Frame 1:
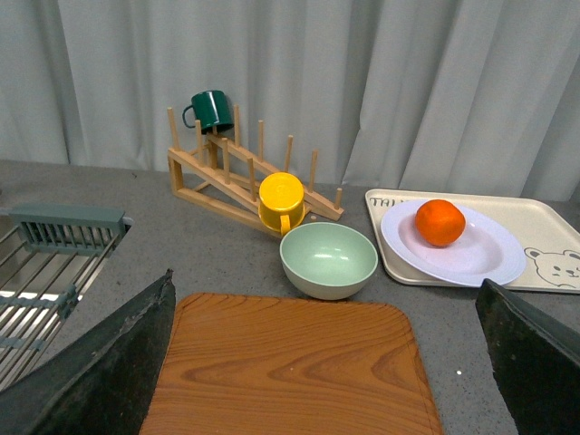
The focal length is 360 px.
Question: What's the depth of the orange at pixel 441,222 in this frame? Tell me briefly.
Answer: 57.9 cm.

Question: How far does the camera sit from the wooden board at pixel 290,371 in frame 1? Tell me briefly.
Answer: That's 39.9 cm.

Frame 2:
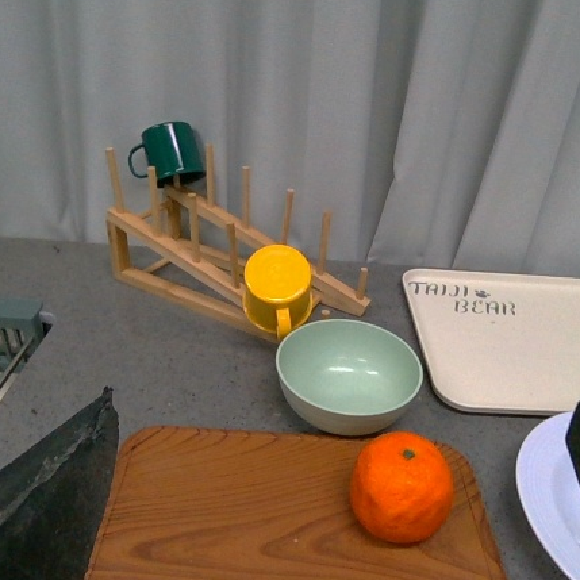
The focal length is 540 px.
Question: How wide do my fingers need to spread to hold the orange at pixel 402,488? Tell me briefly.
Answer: Best guess: 7.4 cm.

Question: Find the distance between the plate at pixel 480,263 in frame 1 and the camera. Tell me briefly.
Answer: That's 59.3 cm.

